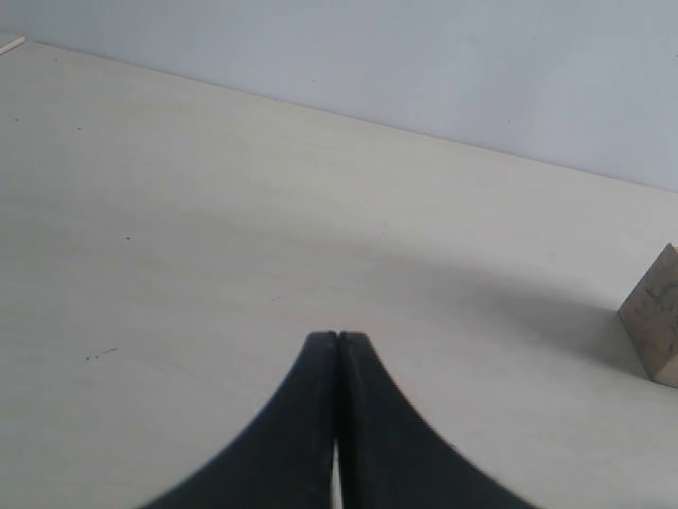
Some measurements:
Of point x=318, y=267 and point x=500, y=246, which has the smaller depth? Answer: point x=318, y=267
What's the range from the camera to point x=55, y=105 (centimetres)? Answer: 54.5cm
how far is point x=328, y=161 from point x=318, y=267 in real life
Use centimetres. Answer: 18.5cm
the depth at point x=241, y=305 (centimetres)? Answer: 37.3cm
